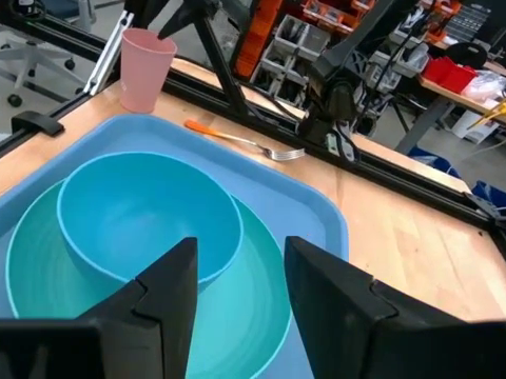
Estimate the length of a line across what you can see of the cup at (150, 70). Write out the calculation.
Real span ≈ 6.7 cm
Endpoints: (121, 69), (167, 72)
Apparent span = √((167 − 121)² + (72 − 69)²) = 46 px
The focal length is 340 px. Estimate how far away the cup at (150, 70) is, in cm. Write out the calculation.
Distance from the camera = focal length × real span ÷ apparent span = 340 × 6.7 ÷ 46 = 49.5 cm
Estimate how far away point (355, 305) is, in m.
0.064
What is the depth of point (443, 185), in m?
0.650
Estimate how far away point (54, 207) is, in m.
0.306
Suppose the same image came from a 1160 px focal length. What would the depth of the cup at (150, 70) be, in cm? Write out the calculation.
Distance from the camera = focal length × real span ÷ apparent span = 1160 × 6.7 ÷ 46 = 169.0 cm
